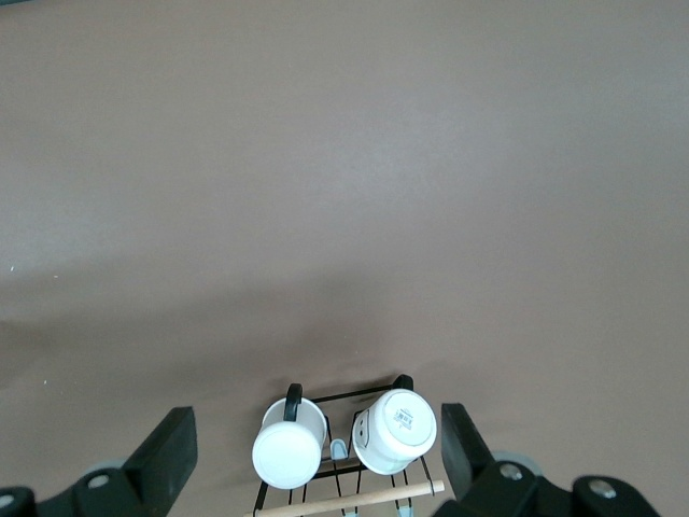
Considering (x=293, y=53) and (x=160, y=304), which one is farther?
(x=160, y=304)

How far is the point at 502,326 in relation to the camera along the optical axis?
661 millimetres

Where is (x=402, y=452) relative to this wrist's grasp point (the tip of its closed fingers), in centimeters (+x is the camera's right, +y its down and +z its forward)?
(7.9, 18.1, 35.4)

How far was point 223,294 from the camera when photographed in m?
0.65

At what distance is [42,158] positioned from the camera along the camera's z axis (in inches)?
24.13

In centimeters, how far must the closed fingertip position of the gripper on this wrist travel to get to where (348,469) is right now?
56.4

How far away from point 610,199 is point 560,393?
320mm

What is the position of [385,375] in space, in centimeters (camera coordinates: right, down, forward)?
(6.2, 18.5, 66.8)

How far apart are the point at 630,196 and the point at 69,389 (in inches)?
36.76

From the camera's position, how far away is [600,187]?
0.64 metres

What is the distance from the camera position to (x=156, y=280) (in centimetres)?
64.0

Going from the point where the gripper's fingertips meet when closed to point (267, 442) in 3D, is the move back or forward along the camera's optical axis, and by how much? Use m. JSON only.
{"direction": "forward", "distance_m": 0.353}

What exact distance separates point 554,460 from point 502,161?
50.3cm

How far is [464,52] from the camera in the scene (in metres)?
0.61

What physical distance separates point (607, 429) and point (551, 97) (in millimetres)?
545

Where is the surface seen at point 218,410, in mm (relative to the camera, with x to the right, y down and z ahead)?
(-208, 243, 669)

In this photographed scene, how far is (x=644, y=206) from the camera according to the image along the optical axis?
0.64 metres

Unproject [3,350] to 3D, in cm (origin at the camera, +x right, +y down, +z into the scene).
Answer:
(-53.9, 14.2, 64.8)

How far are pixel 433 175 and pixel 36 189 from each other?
0.60 meters

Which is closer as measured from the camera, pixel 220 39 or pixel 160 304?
pixel 220 39

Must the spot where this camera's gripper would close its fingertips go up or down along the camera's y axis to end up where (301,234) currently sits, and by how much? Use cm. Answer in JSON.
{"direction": "up", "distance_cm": 9.9}

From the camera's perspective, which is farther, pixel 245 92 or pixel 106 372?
pixel 106 372

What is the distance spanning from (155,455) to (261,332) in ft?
1.79

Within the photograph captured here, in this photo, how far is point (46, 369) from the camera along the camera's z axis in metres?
0.65

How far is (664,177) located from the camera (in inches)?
25.05
